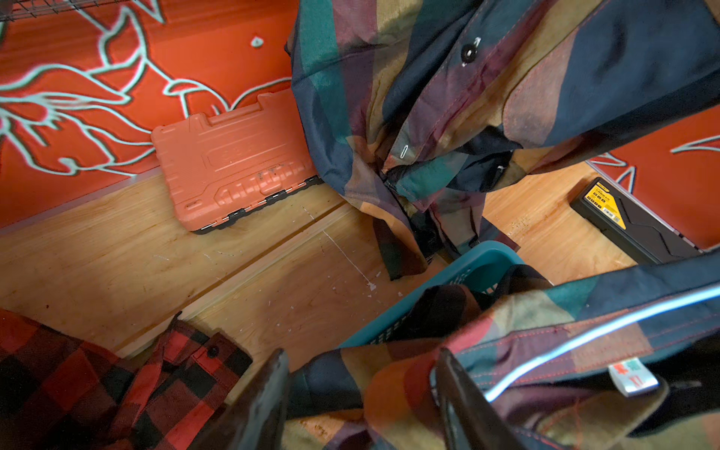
The physical width of the little white label at x=631, y=380 comes out to 0.02 m.
Looking at the little white label at x=631, y=380 and the orange case at x=234, y=163, the camera sits closer to the little white label.
